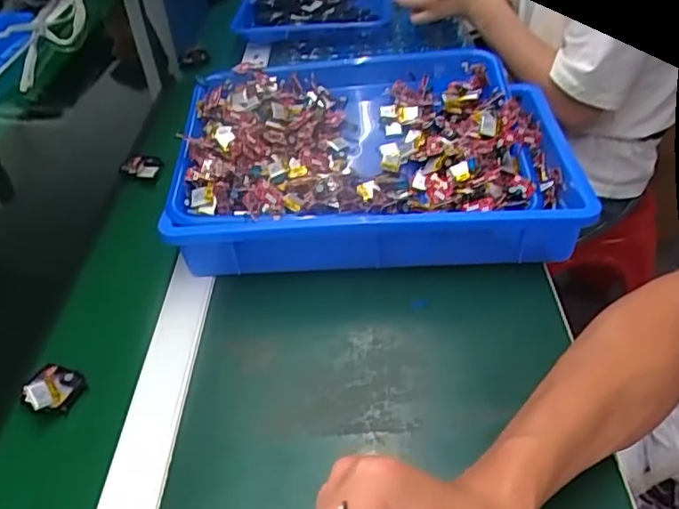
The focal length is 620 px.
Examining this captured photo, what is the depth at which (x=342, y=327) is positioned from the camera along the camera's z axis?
20.35 inches

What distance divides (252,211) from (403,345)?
174mm

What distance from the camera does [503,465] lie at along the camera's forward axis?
0.33 meters

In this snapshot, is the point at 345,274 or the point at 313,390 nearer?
the point at 313,390

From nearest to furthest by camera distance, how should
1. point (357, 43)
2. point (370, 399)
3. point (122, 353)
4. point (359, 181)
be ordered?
point (370, 399)
point (359, 181)
point (122, 353)
point (357, 43)

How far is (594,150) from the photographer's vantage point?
0.94 metres

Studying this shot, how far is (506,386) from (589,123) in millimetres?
582

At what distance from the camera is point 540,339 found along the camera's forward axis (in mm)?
475

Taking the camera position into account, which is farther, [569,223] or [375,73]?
[375,73]

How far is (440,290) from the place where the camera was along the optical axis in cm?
53.4

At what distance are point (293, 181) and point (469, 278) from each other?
0.18 meters

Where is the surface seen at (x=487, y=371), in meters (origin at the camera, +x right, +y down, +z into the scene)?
(0.111, 0.088, 0.466)

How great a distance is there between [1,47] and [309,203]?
797 millimetres

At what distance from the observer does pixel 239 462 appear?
0.42 metres

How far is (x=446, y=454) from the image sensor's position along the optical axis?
1.387 ft

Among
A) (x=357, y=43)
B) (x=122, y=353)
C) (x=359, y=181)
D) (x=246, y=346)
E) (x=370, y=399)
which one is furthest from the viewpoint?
(x=357, y=43)

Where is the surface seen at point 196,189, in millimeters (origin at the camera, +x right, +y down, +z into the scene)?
(-130, -58, 559)

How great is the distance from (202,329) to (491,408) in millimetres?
242

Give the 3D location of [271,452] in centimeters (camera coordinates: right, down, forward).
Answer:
(-4.7, 13.7, 42.7)

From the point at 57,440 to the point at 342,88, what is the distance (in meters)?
0.45

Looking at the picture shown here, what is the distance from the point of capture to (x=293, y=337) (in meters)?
0.52

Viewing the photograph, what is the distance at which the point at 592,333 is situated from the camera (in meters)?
0.42

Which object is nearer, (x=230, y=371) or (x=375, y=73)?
(x=230, y=371)
